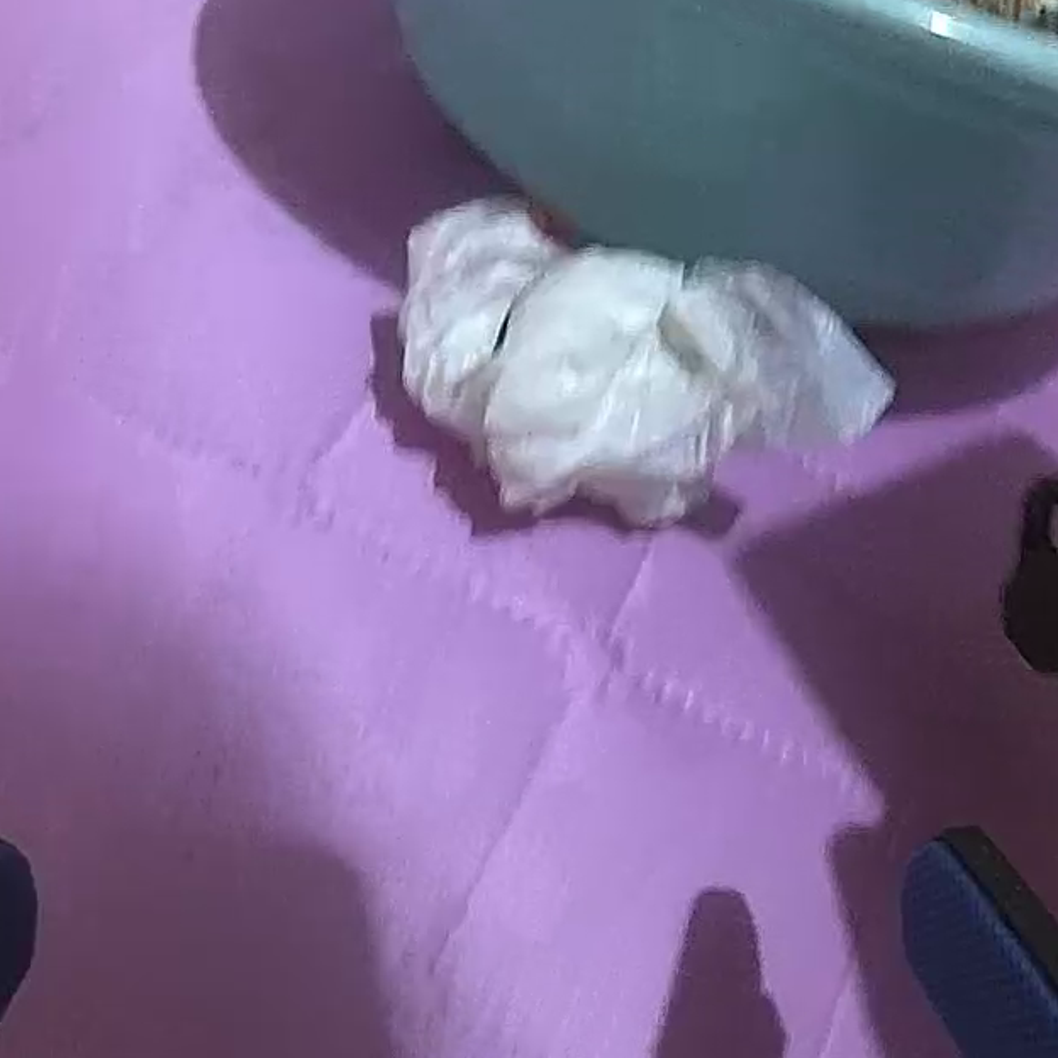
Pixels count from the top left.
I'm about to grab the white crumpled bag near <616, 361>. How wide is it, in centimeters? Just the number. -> 4.3
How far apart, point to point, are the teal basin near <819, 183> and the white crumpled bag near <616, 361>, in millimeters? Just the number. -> 50
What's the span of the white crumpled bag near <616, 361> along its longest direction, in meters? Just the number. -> 0.077
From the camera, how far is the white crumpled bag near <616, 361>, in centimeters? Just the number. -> 16.0
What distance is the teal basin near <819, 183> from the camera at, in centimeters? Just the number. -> 16.3
